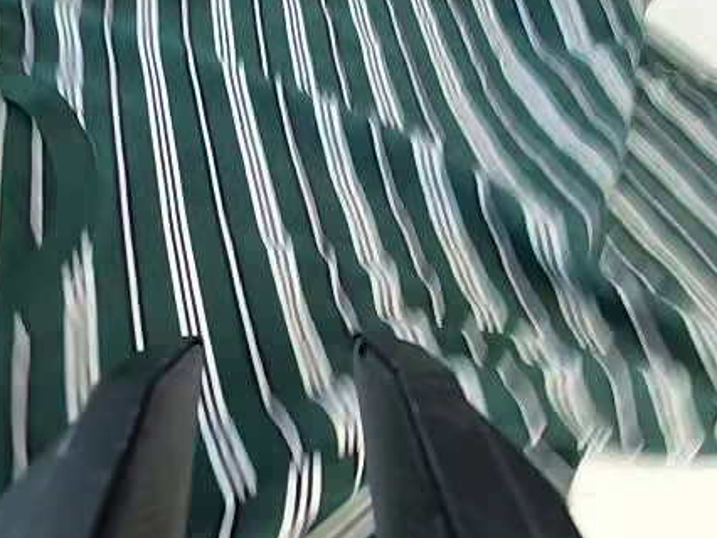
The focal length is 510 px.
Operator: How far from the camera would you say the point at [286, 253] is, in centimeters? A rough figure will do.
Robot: 21
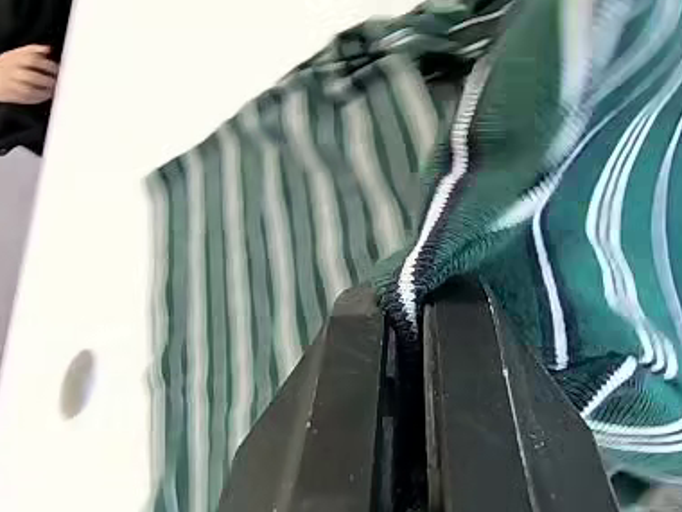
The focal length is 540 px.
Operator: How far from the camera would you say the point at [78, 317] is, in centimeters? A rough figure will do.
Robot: 45
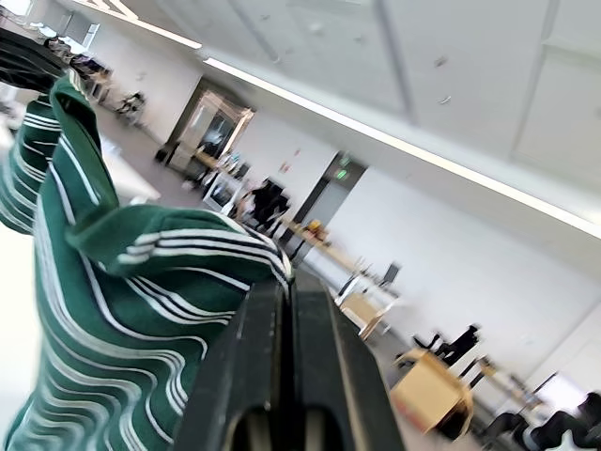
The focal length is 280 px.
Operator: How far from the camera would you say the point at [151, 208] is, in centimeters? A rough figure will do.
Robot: 10
